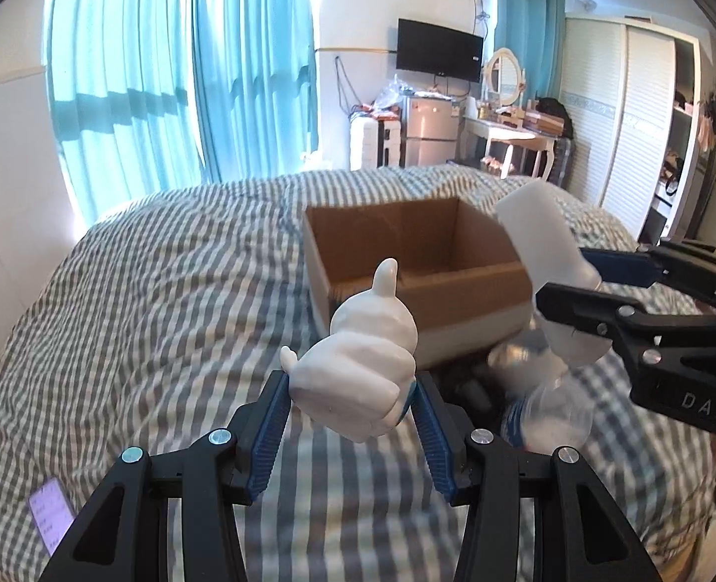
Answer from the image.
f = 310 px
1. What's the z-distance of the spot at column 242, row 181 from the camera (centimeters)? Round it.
69
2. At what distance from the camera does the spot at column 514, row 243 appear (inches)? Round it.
5
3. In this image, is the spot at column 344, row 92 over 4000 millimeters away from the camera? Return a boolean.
false
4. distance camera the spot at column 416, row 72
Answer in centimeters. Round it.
190
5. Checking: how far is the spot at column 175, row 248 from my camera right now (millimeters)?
396
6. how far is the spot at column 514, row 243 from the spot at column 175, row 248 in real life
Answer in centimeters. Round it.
44
